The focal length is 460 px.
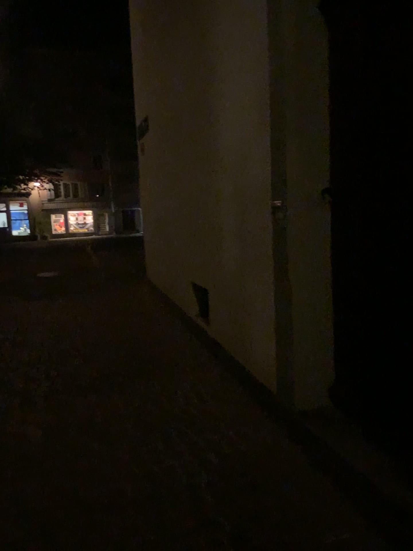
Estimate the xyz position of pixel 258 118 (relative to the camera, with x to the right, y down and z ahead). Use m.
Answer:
(0.32, -0.93, 2.83)

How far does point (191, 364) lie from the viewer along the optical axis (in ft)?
13.1

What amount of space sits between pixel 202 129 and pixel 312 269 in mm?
1960

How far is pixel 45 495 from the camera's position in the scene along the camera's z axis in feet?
7.65

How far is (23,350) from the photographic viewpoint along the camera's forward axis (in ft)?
15.1

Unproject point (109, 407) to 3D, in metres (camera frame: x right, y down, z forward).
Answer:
(-0.68, 0.98, 3.25)

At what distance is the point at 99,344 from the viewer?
15.2 ft

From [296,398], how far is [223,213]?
157 centimetres

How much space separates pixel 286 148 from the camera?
253cm

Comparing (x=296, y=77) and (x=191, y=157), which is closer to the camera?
(x=296, y=77)

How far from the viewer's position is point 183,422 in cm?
300

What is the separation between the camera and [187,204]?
184 inches

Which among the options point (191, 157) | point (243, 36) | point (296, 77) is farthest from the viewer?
point (191, 157)

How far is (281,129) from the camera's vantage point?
8.30ft

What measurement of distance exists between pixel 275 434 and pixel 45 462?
4.45 feet

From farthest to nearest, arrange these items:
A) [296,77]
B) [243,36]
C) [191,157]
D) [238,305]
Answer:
[191,157] > [238,305] > [243,36] > [296,77]

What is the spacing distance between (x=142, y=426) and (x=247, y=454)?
0.75 meters

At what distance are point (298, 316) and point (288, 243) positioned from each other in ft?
1.46

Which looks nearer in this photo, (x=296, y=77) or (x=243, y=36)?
(x=296, y=77)

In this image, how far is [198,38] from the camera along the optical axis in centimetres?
390

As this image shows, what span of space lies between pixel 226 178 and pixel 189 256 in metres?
1.35

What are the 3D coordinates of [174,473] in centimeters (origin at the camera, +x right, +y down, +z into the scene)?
(-17, 110, 246)
